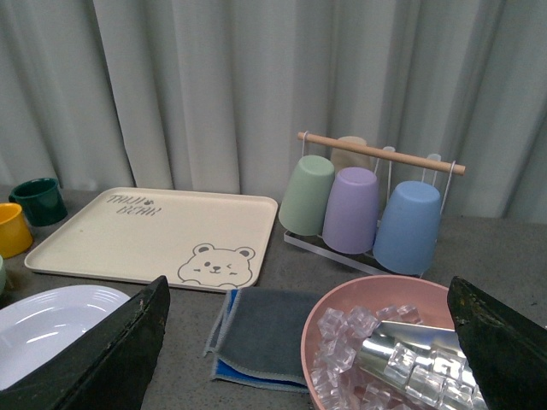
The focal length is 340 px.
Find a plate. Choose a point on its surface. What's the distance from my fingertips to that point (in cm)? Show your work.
Where the fingertips would meet: pixel (300, 285), depth ≈ 10.0 cm
Plate: pixel (203, 239), depth ≈ 60.6 cm
Ahead = object depth - fingertip depth = 60.6 - 10.0 = 50.6 cm
Right of the fingertips ≈ -13.2 cm
Down from the fingertips ≈ 3.2 cm
Straight-line distance = √(ahead² + right² + down²) = √(50.6² + (-13.2)² + 3.2²) = 52.4 cm
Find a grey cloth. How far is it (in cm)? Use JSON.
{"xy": [255, 336], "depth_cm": 40.9}
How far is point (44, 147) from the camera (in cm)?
73.1
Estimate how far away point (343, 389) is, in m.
0.311
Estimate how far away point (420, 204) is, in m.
0.402
